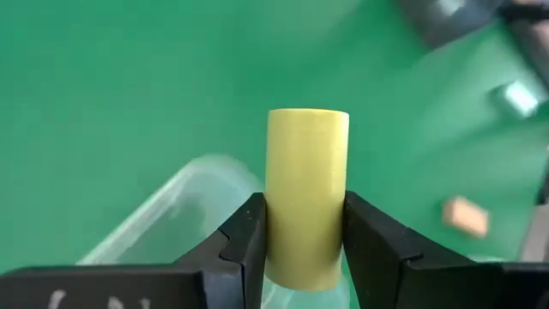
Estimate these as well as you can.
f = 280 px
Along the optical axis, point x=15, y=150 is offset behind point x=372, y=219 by 10.7 centimetres.
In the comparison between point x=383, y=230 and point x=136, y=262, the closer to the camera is point x=383, y=230.
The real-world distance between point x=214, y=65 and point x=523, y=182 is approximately 49.9 centimetres.
